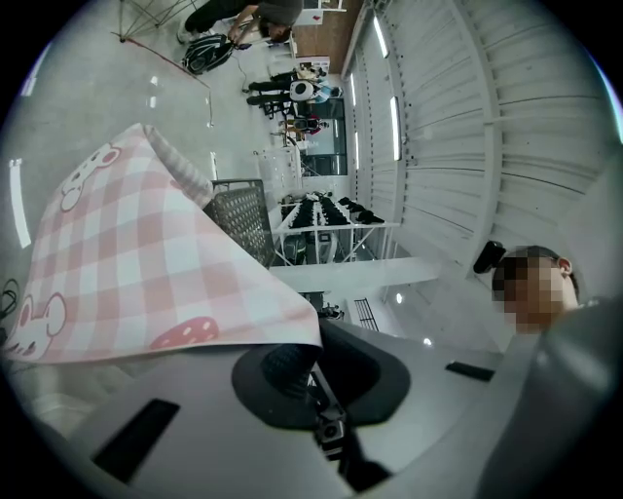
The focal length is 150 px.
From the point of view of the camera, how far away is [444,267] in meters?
1.610

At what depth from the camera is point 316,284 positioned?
1634 mm

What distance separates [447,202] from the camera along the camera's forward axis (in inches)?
56.31

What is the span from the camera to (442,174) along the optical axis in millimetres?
1390
